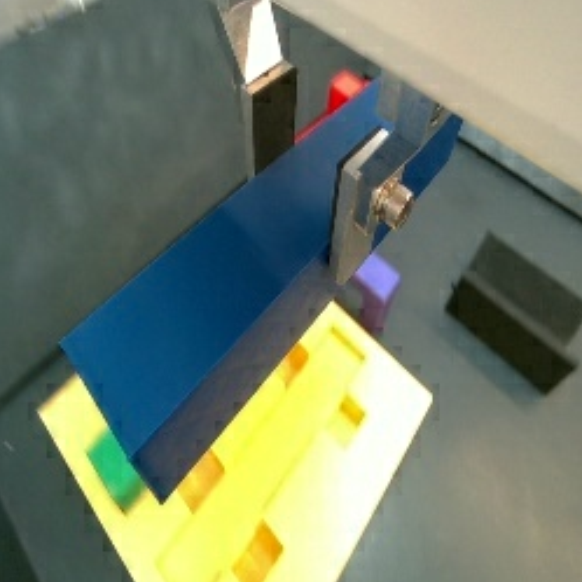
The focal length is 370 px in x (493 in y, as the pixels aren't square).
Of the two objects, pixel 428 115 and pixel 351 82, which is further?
pixel 351 82

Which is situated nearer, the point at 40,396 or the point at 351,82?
the point at 40,396

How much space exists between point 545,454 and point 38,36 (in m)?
0.57

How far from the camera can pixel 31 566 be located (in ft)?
0.92

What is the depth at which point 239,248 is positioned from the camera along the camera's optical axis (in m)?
0.14

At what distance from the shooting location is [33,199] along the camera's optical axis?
13.63 inches

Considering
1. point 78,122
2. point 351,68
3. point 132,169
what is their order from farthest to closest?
point 351,68 > point 132,169 > point 78,122

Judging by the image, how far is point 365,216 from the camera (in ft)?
0.41

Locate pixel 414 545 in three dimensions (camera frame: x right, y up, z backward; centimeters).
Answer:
(10.4, -16.1, -30.8)

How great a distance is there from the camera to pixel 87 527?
29.6cm

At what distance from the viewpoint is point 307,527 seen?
0.26 metres

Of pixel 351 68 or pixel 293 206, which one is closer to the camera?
pixel 293 206

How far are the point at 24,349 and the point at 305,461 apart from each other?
0.924 ft

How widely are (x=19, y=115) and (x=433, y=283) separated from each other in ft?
1.49

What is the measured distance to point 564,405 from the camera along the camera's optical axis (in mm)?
376

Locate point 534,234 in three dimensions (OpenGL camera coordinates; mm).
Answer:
(320, 55, -485)

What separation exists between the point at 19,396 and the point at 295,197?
1.121 ft

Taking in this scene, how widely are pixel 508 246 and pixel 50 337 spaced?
500 millimetres

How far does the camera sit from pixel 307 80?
0.55 m

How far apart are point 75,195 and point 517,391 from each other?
0.48 meters

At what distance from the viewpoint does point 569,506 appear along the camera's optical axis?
13.06 inches

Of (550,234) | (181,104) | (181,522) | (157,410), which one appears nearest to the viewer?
(157,410)

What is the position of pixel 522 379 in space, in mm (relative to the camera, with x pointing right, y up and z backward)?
(243, -70, -386)
